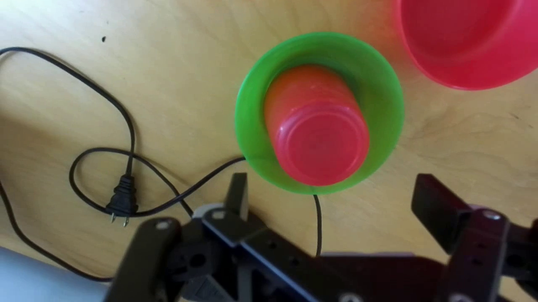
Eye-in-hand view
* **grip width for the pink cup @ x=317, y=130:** 6 centimeters.
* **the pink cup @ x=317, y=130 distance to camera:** 18 centimeters.
